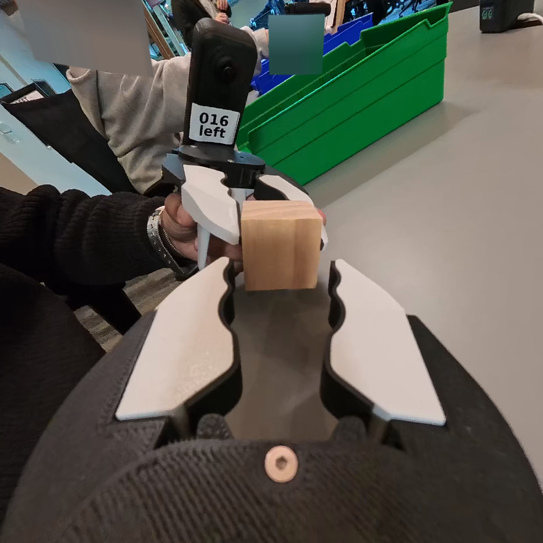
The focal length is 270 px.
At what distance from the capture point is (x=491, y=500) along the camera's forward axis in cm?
4.7

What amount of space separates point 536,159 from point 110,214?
42.9 centimetres

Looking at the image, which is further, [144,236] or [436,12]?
[436,12]

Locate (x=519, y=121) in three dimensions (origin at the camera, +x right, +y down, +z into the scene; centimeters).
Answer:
(25.5, -15.3, 27.1)

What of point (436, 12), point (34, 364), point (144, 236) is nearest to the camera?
point (34, 364)

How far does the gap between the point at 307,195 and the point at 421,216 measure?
12.1 cm

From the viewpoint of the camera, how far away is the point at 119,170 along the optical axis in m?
1.097

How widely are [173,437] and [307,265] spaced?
0.095 m

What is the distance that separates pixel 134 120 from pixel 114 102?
67 millimetres

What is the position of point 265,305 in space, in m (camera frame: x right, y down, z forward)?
(-0.005, 0.034, 0.263)

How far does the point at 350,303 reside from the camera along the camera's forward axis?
97 millimetres

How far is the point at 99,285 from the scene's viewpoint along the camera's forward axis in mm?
376

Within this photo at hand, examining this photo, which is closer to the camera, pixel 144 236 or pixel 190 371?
pixel 190 371

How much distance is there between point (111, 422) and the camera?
6.1 centimetres

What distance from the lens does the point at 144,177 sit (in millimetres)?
1031

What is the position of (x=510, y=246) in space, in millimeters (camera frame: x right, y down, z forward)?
(167, -17, 182)

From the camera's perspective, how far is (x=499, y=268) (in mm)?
176

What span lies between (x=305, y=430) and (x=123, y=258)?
0.288m

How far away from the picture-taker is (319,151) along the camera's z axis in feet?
1.225

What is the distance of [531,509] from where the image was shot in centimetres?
4.6

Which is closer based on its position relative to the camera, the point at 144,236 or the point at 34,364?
the point at 34,364

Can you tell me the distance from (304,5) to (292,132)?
970 millimetres

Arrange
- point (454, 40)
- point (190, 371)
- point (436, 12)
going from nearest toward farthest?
point (190, 371) → point (436, 12) → point (454, 40)
